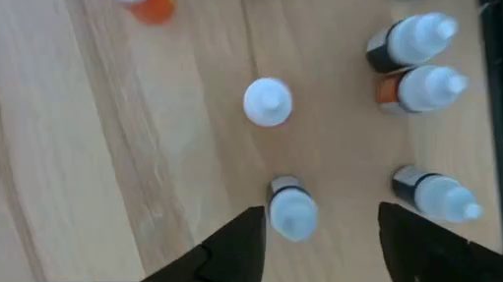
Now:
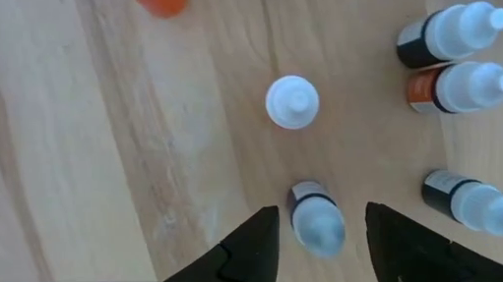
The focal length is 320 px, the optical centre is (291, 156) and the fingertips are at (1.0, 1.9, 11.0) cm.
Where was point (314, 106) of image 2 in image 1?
[288, 106]
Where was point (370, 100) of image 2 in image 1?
[343, 101]
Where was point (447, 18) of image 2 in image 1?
[405, 27]
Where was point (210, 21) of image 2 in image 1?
[194, 28]
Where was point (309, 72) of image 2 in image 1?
[285, 75]
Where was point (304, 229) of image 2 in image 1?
[279, 217]
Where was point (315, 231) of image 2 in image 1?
[290, 219]
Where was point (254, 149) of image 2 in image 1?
[235, 146]
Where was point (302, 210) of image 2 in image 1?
[278, 201]
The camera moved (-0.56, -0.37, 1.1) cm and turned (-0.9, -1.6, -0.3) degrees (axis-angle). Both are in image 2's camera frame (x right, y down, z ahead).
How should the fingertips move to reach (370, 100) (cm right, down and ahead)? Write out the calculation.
Same point in image 1: (343, 101)
Lens distortion: small
Without the rotation = (343, 101) rotated by (0.9, 1.6, 0.3) degrees = (353, 96)
Shift in x = 353 - 370 = -17 px
Pixels from centre = 353 - 291 = 62 px
Depth = (focal length × move right - pixels from centre × move ahead) / shift = (320 × (-0.56) - 62 × 1.1) / (-17) = (-179.2 - 68.2) / (-17) = -247.4 / (-17) = 14.6 cm
Right of the camera = (x - centre x) × depth / focal length = (370 - 291) × 14.6 / 320 = 3.6 cm
Down from the camera = (y - centre y) × depth / focal length = (100 - 156) × 14.6 / 320 = -2.6 cm
Offset = (right, down, depth) - fingertips = (3.6, -2.6, 14.6) - (1.0, 1.9, 11.0) = (2.6, -4.5, 3.6) cm
Between the fingers? no
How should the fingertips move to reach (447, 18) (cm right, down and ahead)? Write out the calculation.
Same point in image 1: (405, 27)
Lens distortion: small
Without the rotation = (405, 27) rotated by (0.9, 1.6, 0.3) degrees = (417, 20)
Shift in x = 417 - 447 = -30 px
Pixels from centre = 417 - 291 = 126 px
Depth = (focal length × move right - pixels from centre × move ahead) / shift = (320 × (-0.56) - 126 × 1.1) / (-30) = (-179.2 - 138.6) / (-30) = -317.8 / (-30) = 10.6 cm
Right of the camera = (x - centre x) × depth / focal length = (447 - 291) × 10.6 / 320 = 5.2 cm
Down from the camera = (y - centre y) × depth / focal length = (18 - 156) × 10.6 / 320 = -4.6 cm
Offset = (right, down, depth) - fingertips = (5.2, -4.6, 10.6) - (1.0, 1.9, 11.0) = (4.2, -6.5, -0.4) cm
Between the fingers? no
